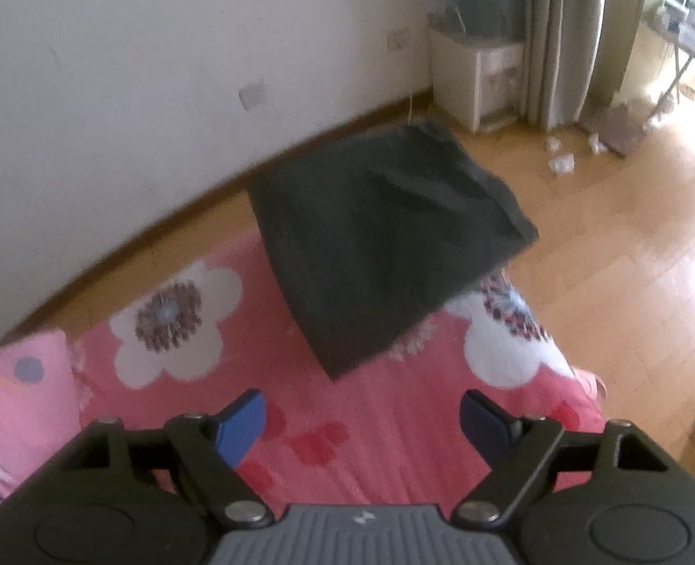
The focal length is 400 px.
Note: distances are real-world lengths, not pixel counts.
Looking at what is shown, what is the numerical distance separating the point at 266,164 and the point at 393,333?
1083 millimetres

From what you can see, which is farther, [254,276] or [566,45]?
[566,45]

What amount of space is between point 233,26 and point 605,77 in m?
1.38

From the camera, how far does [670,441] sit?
2.413ft

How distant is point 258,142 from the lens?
123.7 centimetres

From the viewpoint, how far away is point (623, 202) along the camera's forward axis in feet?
3.57

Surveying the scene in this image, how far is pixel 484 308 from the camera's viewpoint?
491mm

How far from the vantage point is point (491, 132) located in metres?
1.31

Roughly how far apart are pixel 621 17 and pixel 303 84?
46.84 inches

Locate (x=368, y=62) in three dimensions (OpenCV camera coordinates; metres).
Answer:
(0.065, -0.735, 1.174)

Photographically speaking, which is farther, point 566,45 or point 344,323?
point 566,45

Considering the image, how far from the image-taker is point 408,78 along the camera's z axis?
1.29m

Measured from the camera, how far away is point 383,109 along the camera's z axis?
1.36m

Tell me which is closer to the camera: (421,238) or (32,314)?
(421,238)

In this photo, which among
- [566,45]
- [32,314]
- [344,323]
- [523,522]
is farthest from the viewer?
[32,314]

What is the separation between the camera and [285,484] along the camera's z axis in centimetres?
42.2

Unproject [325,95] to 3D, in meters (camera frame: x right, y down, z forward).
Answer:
(-0.076, -0.621, 1.209)

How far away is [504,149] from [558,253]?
44.2cm

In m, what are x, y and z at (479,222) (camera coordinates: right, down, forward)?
(0.137, -0.064, 0.394)

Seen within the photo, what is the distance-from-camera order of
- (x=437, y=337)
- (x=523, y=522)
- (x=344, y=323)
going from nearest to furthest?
(x=523, y=522) < (x=344, y=323) < (x=437, y=337)

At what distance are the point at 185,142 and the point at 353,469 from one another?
41.86 inches

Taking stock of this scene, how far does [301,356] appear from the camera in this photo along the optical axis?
0.51 metres

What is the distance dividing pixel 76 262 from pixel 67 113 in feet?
1.87
